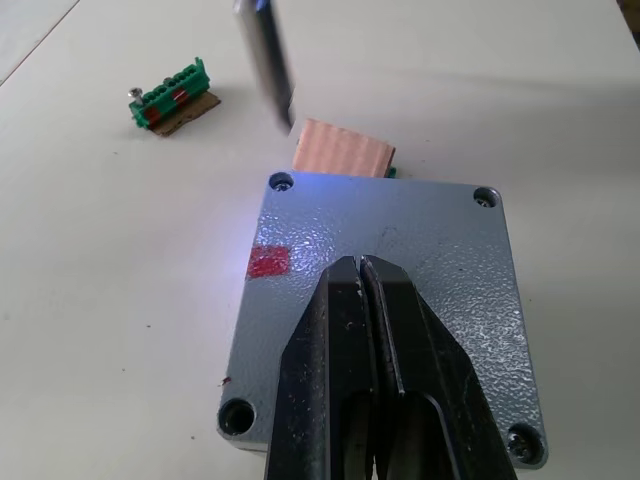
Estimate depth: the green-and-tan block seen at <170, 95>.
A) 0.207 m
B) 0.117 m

A

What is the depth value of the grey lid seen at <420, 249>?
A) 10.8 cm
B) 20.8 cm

A

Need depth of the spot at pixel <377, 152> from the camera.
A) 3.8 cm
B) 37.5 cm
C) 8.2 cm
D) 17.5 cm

D

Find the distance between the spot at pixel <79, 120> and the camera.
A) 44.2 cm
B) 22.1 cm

B

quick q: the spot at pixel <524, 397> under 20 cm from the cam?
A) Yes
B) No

A

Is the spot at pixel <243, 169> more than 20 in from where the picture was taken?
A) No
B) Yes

A

